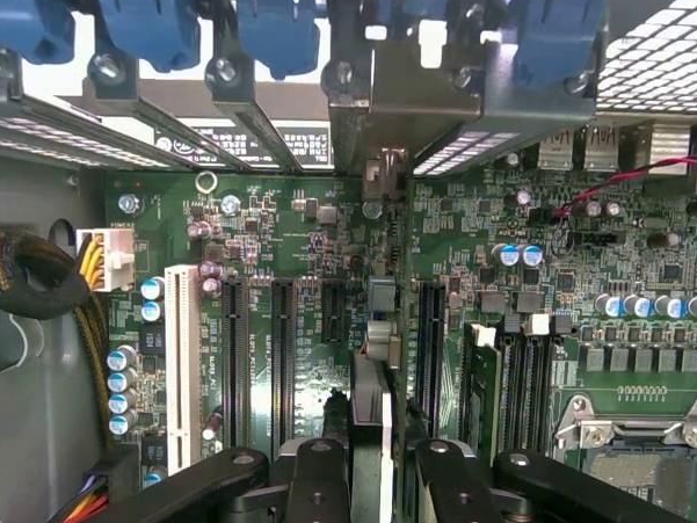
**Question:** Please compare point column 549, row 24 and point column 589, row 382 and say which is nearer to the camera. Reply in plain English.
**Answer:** Weighing point column 549, row 24 against point column 589, row 382 for camera distance, the nearer is point column 549, row 24.

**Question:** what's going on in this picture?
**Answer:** a black gripper is reaching into an open computer case, holding a card upright over a green motherboard with slots, capacitors and cables around it.

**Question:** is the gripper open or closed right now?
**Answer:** closed on a card

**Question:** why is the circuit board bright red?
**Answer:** it's not red, it's green

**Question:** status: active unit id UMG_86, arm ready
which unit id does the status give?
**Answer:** the status gives the unit id as UMG_86.

